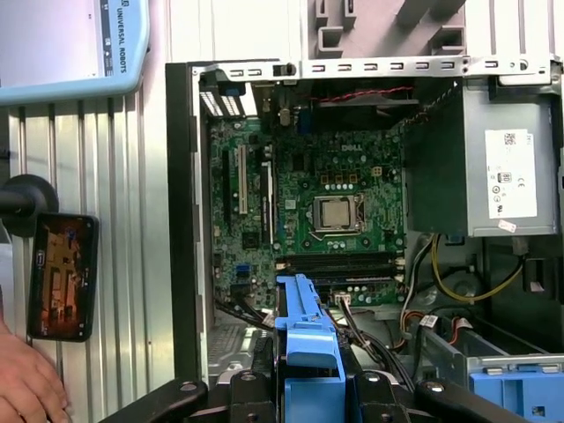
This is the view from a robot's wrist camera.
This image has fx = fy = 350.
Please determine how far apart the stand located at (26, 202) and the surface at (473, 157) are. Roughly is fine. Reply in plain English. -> 0.51 m or so.
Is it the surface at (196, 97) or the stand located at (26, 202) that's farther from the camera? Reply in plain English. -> Farther: the stand located at (26, 202)
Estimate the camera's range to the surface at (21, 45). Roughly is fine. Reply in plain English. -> Maybe 0.43 m.
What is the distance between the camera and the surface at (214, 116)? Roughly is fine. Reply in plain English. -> 0.43 m.
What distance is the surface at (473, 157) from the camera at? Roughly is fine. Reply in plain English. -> 0.31 m or so.
